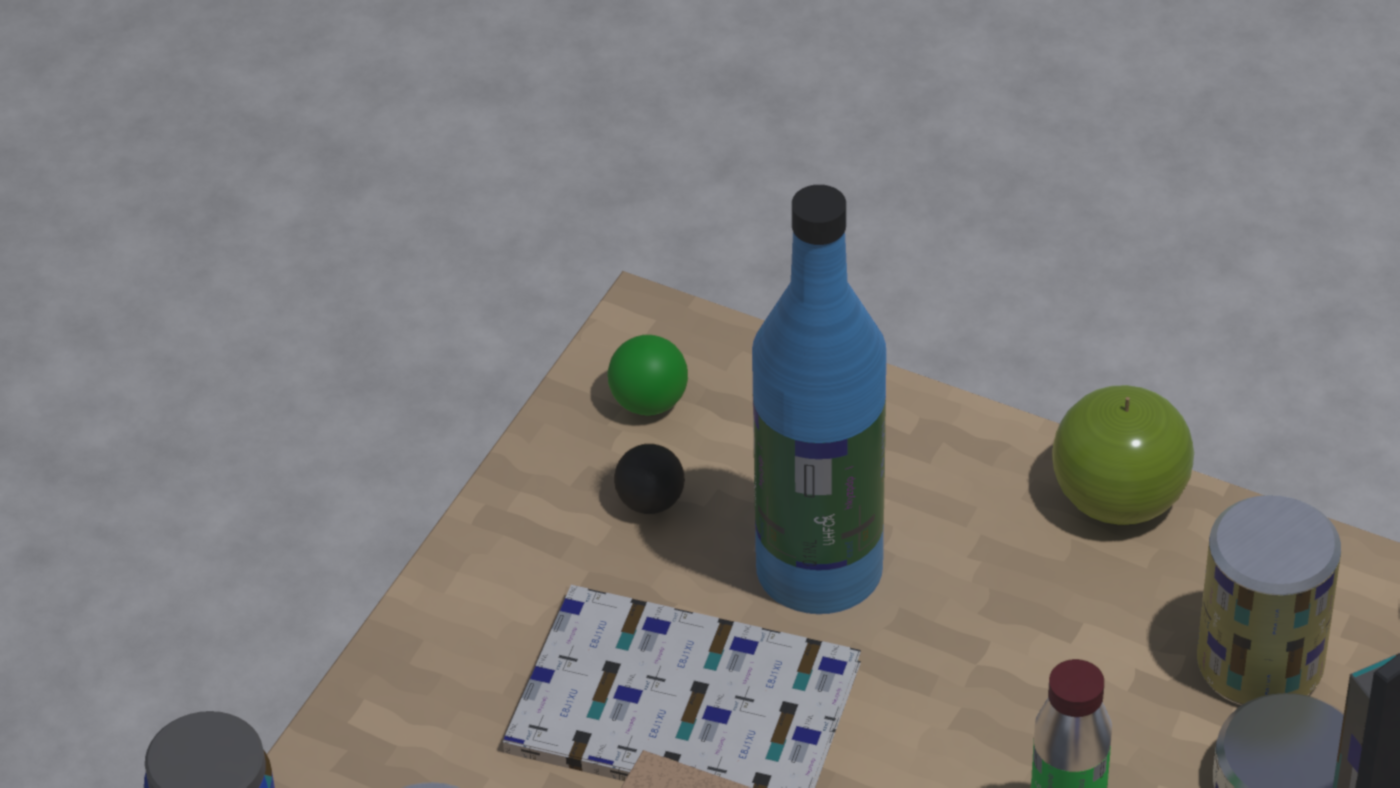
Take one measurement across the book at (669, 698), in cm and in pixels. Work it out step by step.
True size ~ 18.0 cm
Endpoints: (535, 668), (833, 736)
Size in the image = sqrt((833 - 535)**2 + (736 - 668)**2) = 306 px
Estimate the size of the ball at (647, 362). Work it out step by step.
True size ~ 4.9 cm
Endpoints: (647, 334), (647, 414)
Size in the image = 414 - 334 = 80 px
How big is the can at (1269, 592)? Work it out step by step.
True size ~ 11.7 cm
Endpoints: (1258, 696), (1280, 496)
Size in the image = sqrt((1280 - 1258)**2 + (696 - 496)**2) = 201 px
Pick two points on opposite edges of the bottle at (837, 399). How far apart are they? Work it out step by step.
True size ~ 7.5 cm
Endpoints: (753, 399), (885, 399)
Size in the image = 885 - 753 = 132 px
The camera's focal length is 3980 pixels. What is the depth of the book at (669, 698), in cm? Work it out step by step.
Depth = focal length * true size / size in the image = 3980 * 18.0 / 306 = 234.1 cm
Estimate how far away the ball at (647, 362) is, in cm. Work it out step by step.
Depth = focal length * true size / size in the image = 3980 * 4.9 / 80 = 243.8 cm
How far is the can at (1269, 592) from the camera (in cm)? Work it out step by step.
Depth = focal length * true size / size in the image = 3980 * 11.7 / 201 = 231.7 cm
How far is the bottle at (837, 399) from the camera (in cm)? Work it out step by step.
Depth = focal length * true size / size in the image = 3980 * 7.5 / 132 = 226.1 cm
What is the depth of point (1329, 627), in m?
2.28
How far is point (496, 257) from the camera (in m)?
3.69
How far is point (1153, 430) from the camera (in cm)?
235.0
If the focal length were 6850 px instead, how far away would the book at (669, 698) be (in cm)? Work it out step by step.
Depth = focal length * true size / size in the image = 6850 * 18.0 / 306 = 402.9 cm
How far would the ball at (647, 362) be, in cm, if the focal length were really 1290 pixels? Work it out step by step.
Depth = focal length * true size / size in the image = 1290 * 4.9 / 80 = 79.0 cm
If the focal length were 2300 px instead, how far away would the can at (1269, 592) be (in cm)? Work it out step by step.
Depth = focal length * true size / size in the image = 2300 * 11.7 / 201 = 133.9 cm
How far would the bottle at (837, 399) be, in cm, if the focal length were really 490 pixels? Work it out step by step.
Depth = focal length * true size / size in the image = 490 * 7.5 / 132 = 27.8 cm
